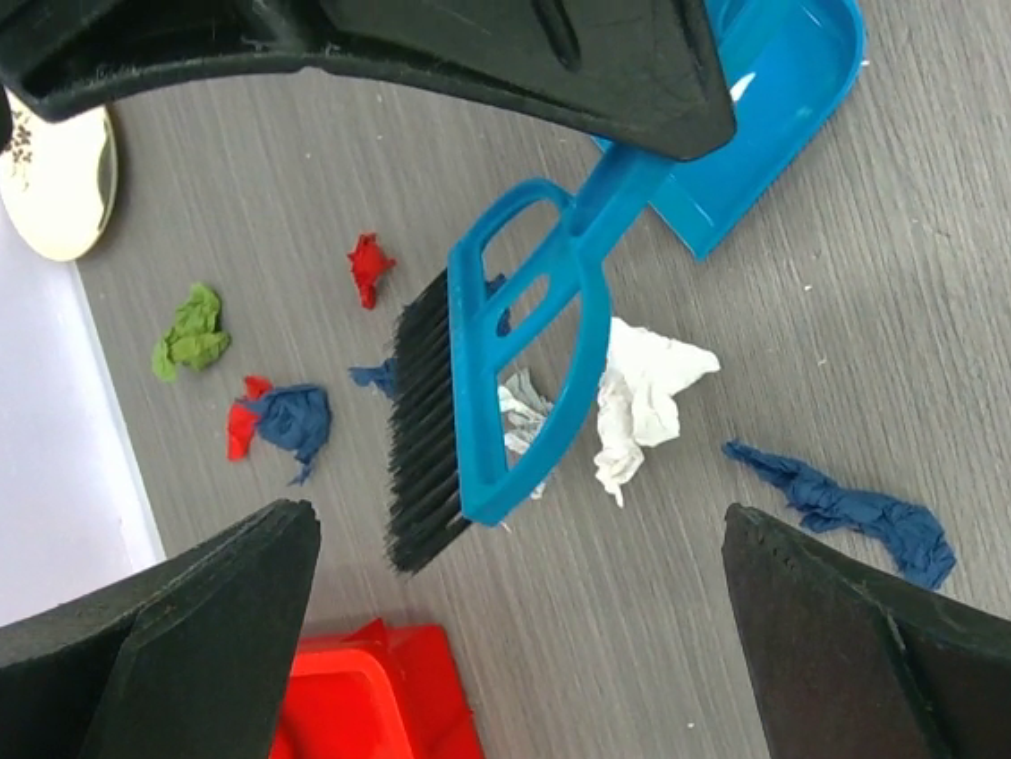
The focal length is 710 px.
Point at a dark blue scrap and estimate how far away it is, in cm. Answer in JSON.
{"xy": [909, 528], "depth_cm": 30.7}
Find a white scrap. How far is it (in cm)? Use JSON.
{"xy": [650, 367], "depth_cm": 33.8}
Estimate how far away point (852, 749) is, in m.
0.092
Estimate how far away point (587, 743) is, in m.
0.418
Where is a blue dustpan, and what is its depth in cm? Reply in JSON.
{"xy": [790, 85], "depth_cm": 30.7}
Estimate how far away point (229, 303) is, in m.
0.493
